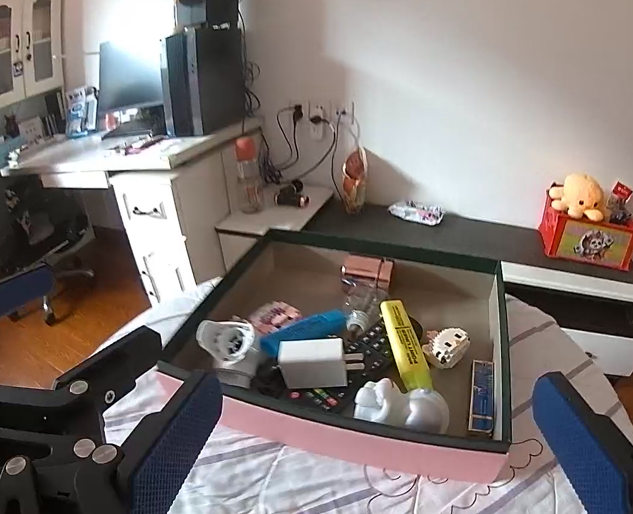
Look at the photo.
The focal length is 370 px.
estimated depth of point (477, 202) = 123.7 centimetres
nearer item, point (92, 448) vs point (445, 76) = point (92, 448)
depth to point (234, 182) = 125.3 centimetres
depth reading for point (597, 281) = 89.2 centimetres
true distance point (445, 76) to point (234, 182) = 79.5 centimetres
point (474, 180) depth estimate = 120.2 centimetres
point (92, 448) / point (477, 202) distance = 134.8 centimetres
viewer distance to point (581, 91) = 90.2 centimetres
